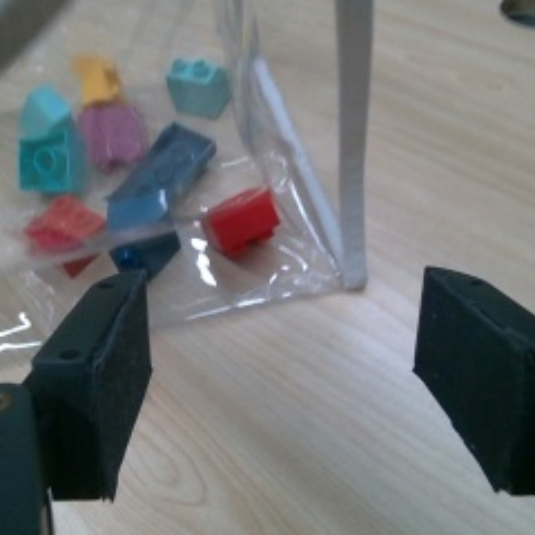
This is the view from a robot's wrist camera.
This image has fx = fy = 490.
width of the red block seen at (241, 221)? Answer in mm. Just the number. 24
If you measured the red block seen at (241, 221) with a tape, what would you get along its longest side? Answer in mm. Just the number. 33
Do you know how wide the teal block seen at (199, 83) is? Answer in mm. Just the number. 38
